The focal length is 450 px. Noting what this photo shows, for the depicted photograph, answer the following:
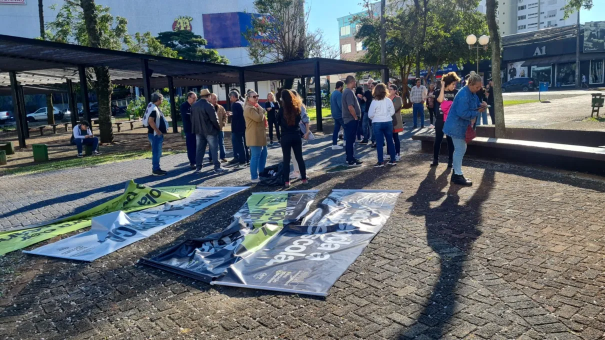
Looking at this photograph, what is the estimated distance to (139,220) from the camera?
20.9 feet

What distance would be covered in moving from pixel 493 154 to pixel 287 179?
14.7 feet

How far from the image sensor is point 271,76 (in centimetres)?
2369

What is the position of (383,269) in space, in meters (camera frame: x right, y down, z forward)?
(0.77, 0.94, 4.25)

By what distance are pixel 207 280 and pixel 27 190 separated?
7.08m

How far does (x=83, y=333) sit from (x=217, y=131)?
6853 mm

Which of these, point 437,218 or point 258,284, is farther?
point 437,218

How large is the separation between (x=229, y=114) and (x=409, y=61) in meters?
20.4

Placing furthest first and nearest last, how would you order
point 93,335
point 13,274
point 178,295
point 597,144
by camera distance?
1. point 597,144
2. point 13,274
3. point 178,295
4. point 93,335

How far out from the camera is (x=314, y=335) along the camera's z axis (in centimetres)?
321

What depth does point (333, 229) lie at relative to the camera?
5363 millimetres

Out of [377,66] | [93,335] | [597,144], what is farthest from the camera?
[377,66]

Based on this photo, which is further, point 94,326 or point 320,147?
point 320,147

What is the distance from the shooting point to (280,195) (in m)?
7.29

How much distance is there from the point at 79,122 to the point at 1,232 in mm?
9146

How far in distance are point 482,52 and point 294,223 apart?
88.5ft

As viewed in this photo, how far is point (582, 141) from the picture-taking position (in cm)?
998

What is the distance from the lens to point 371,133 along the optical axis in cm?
1384

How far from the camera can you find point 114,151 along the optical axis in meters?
15.6

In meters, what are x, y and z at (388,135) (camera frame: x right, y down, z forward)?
(1.71, -0.68, 8.97)

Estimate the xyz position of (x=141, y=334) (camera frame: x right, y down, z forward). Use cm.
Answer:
(-120, 122, 335)

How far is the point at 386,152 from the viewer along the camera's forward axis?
11.4m

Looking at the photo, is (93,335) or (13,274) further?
(13,274)
